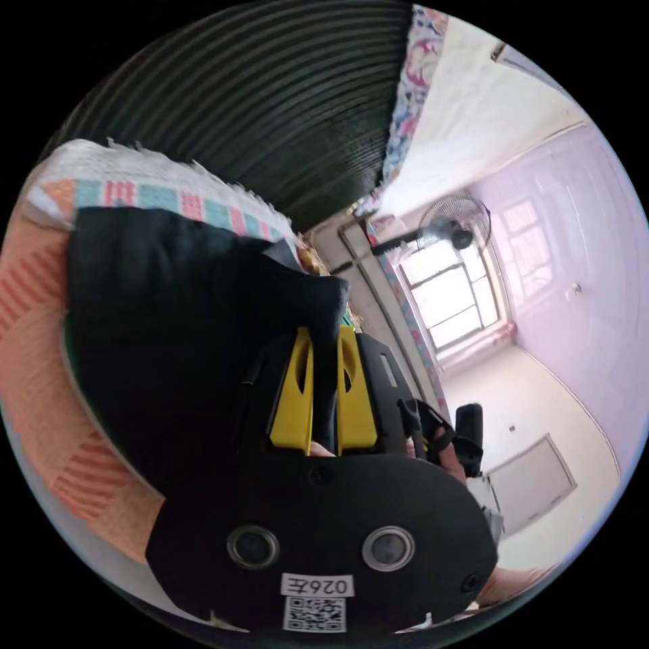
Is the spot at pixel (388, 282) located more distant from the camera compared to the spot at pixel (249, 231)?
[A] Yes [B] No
[A] Yes
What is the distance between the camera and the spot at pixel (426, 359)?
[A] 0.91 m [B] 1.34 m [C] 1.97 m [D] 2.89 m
[C] 1.97 m
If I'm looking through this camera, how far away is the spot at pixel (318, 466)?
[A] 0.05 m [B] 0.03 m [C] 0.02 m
[A] 0.05 m
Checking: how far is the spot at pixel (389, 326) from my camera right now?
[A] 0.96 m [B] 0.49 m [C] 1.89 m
[C] 1.89 m
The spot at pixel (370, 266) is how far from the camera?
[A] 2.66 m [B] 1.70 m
[B] 1.70 m
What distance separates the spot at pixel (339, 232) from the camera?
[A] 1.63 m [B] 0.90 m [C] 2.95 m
[A] 1.63 m
